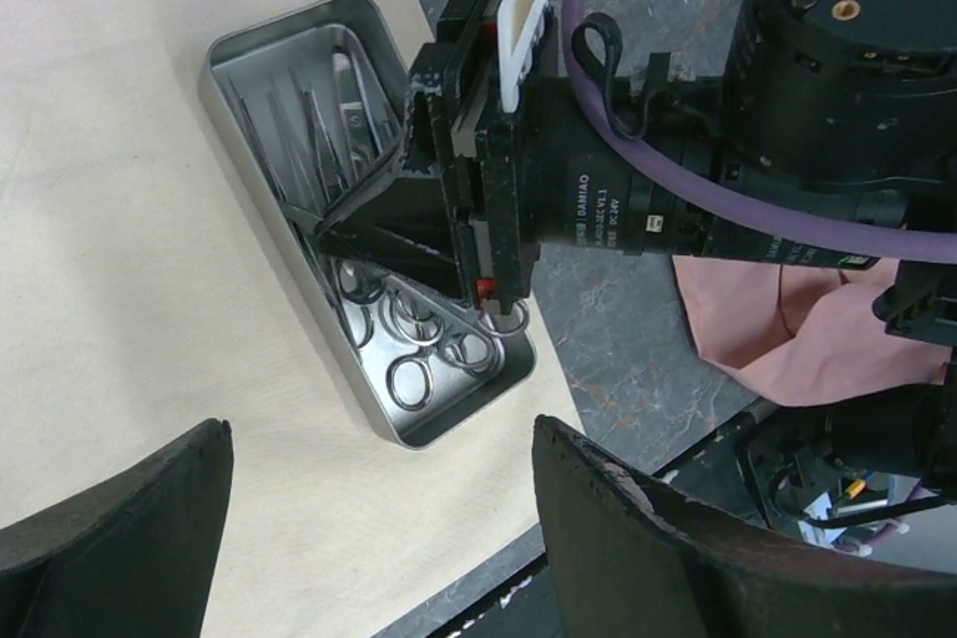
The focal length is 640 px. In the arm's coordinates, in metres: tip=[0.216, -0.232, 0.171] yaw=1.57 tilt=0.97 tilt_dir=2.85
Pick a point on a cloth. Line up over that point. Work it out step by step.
Cloth: pixel (24, 299)
Spot straight below the gripper: (249, 403)
Gap right in the image ~ -0.092 m
Gap up in the image ~ 0.045 m
Image right, in the arm's axes = (cos(yaw), sin(yaw)) = (cos(1.57), sin(1.57)) = (0.001, 1.000)
Image up, in the arm's axes = (-sin(yaw), cos(yaw)) = (-1.000, 0.001)
Move = gap right * image right + gap up * image up = -0.092 * (0.001, 1.000) + 0.045 * (-1.000, 0.001) = (-0.045, -0.092) m
Target = tip + move = (0.216, -0.232) + (-0.045, -0.092) = (0.171, -0.324) m
Distance to move = sqrt((-0.045)**2 + (-0.092)**2) = 0.102 m
Lined up before moving (within 0.02 m)? 0.102 >= 0.02, so no
